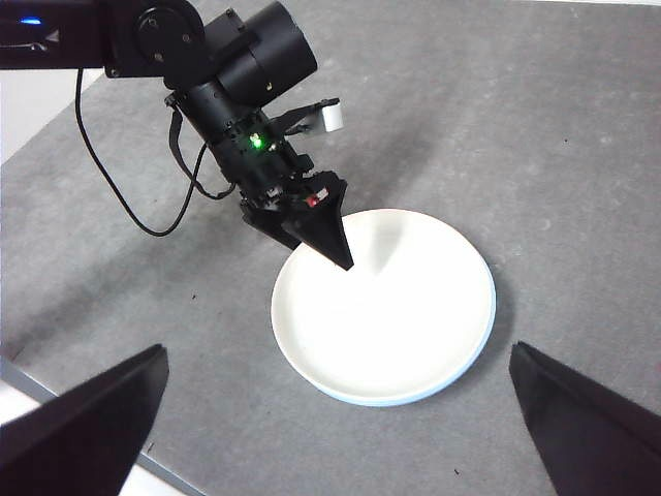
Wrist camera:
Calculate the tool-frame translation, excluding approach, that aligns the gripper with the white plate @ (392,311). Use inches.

Right by 2.1 inches and down by 5.9 inches

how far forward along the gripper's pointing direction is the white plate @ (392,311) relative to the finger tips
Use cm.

Approximately 29.3 centimetres

